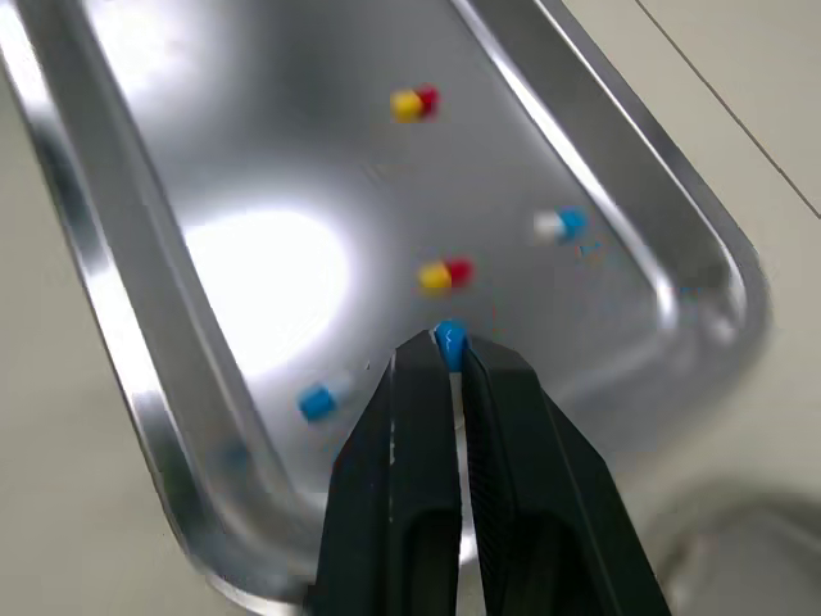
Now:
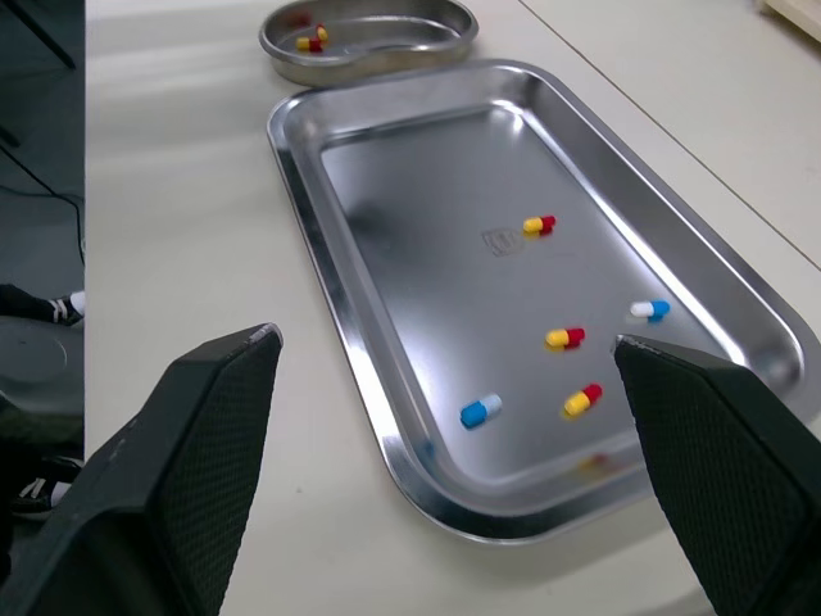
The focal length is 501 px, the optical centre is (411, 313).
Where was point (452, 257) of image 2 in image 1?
[288, 158]
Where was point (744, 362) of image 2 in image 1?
[671, 292]
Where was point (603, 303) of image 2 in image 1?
[499, 218]
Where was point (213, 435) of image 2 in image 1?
on the gripper
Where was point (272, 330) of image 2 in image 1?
on the gripper
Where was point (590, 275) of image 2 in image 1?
[483, 176]
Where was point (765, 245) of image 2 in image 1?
[706, 123]
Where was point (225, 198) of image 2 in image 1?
out of view
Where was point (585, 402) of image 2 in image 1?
hidden
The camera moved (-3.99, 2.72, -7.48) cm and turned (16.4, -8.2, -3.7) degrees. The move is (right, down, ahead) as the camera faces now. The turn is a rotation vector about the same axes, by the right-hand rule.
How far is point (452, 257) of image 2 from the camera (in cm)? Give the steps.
Match in image 1: (288, 158)
Lens distortion: small
Corrected for the turn = (288, 158) rotated by (-16.4, 8.2, 3.7) degrees = (371, 303)
Shift in x = 371 - 452 = -81 px
Pixels from centre = 371 - 411 = -40 px
Depth = (focal length × move right - pixels from centre × move ahead) / shift = (501 × (-3.99) - (-40) × (-7.48)) / (-81) = (-1998.99 - 299.2) / (-81) = -2298.19 / (-81) = 28.4 cm
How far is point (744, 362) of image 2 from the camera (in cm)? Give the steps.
Match in image 1: (671, 292)
Lens distortion: small
Corrected for the turn = (671, 292) rotated by (-16.4, 8.2, 3.7) degrees = (778, 465)
Shift in y = 465 - 362 = 103 px
Pixels from centre = 465 - 313 = 152 px
Depth = (focal length × move down - pixels from centre × move ahead) / shift = (501 × 2.72 - 152 × (-7.48)) / 103 = (1362.72 - (-1136.96)) / 103 = 2499.68 / 103 = 24.3 cm
